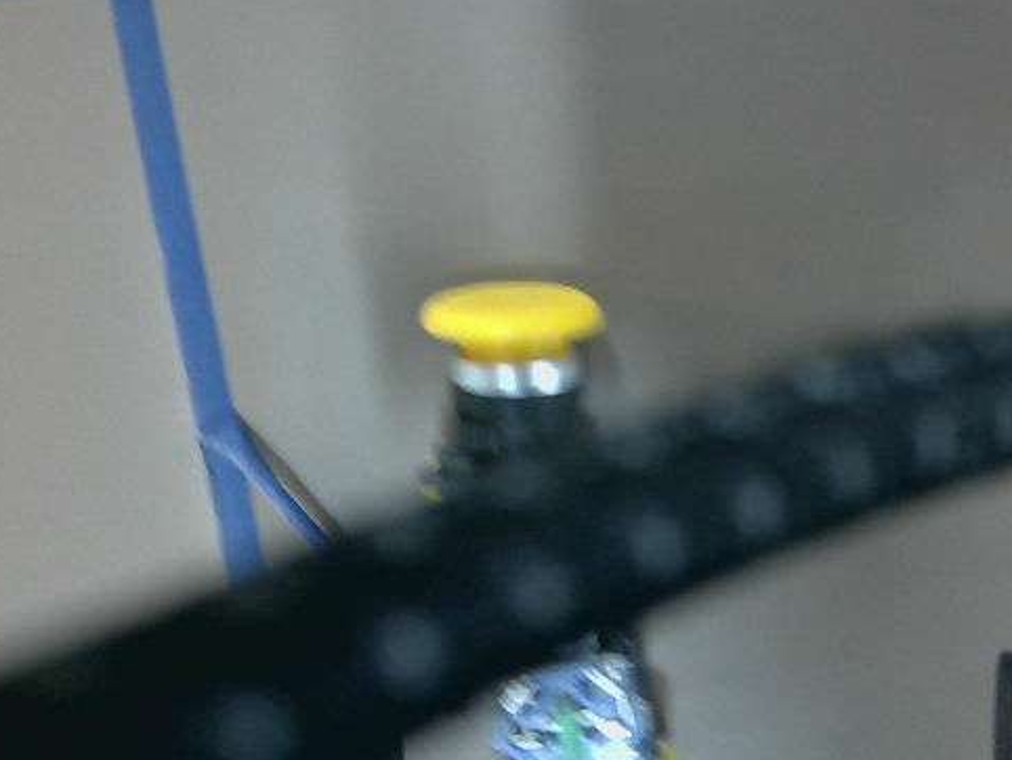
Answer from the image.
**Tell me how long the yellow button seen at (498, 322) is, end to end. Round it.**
4 centimetres.

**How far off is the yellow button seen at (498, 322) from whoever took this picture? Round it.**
20 centimetres.

